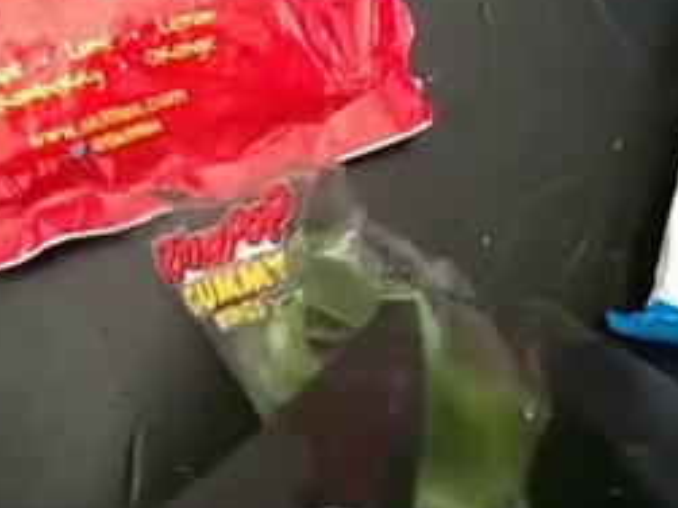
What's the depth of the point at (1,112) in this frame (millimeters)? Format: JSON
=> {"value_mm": 109}
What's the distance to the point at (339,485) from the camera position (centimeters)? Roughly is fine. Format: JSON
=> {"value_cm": 6}
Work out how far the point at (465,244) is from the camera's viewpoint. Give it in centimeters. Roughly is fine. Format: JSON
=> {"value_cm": 13}
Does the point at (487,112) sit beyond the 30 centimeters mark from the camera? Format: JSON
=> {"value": false}
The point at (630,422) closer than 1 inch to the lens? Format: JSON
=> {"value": false}
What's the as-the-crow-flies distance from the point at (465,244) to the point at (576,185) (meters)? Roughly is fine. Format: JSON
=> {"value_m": 0.02}
